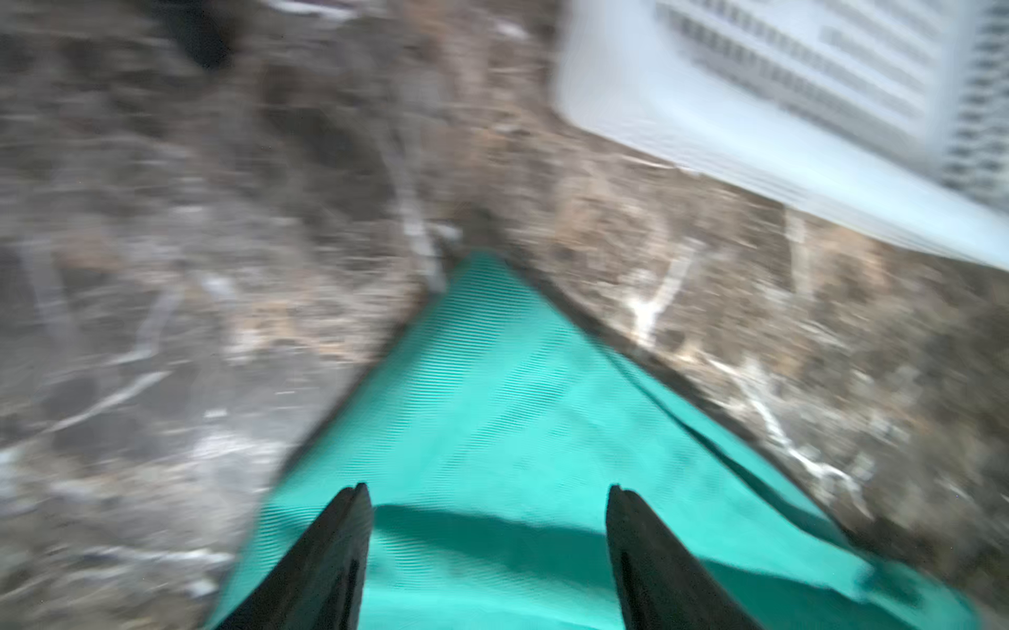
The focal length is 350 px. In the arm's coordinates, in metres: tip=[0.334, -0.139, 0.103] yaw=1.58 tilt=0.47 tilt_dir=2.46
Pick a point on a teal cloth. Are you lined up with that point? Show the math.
Teal cloth: pixel (492, 429)
Going straight down, the gripper lands at: (449, 404)
Offset right in the image ~ 0.021 m
Offset up in the image ~ -0.015 m
Image right, in the arm's axes = (cos(yaw), sin(yaw)) = (cos(1.58), sin(1.58)) = (-0.009, 1.000)
Image up, in the arm's axes = (-sin(yaw), cos(yaw)) = (-1.000, -0.009)
Move = offset right * image right + offset up * image up = 0.021 * (-0.009, 1.000) + (-0.015) * (-1.000, -0.009) = (0.015, 0.021) m
Goal = tip + move = (0.334, -0.139) + (0.015, 0.021) = (0.349, -0.118) m
Distance to move = sqrt(0.015**2 + 0.021**2) = 0.026 m
Lined up (within 0.02 m)? 0.026 >= 0.02, so no
